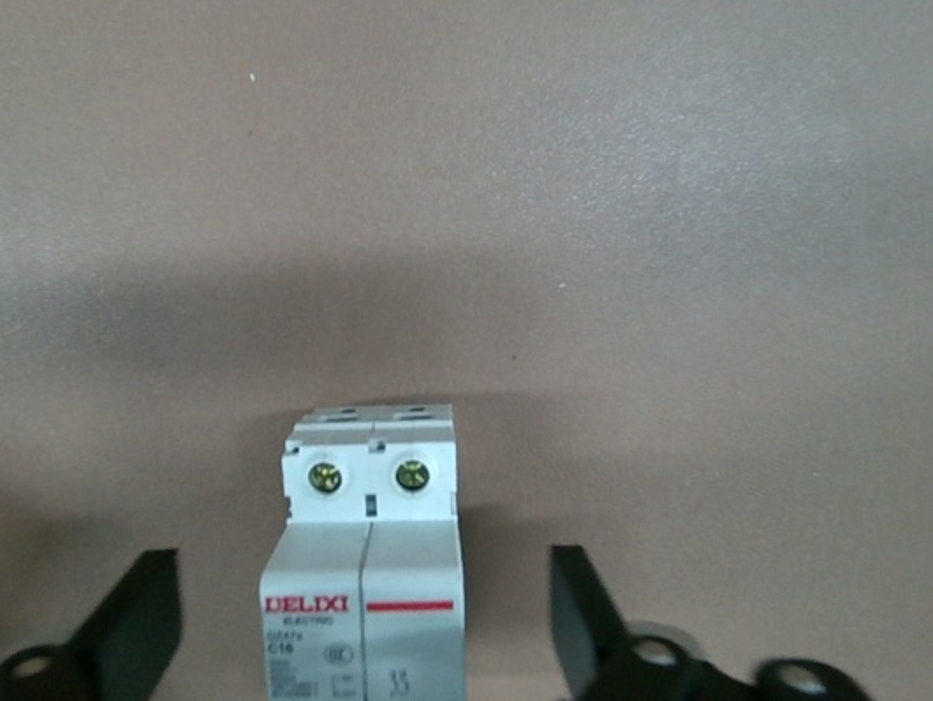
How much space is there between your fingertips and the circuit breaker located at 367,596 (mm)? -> 39
